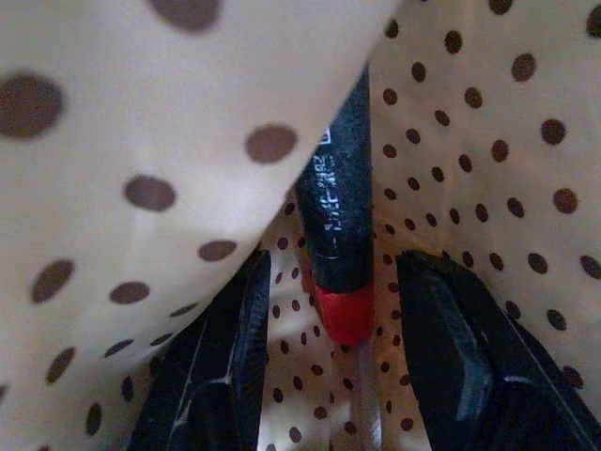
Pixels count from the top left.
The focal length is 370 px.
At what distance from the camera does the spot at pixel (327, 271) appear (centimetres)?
Somewhere near 10.1 cm.

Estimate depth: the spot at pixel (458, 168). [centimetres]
Roughly 7.9 cm.

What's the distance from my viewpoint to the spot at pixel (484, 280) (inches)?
Maybe 3.2 in.

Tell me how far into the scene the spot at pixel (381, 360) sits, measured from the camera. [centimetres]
Maybe 11.8 cm.

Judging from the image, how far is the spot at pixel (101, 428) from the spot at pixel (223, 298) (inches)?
roughly 1.2 in

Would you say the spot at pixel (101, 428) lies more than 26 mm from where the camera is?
Yes

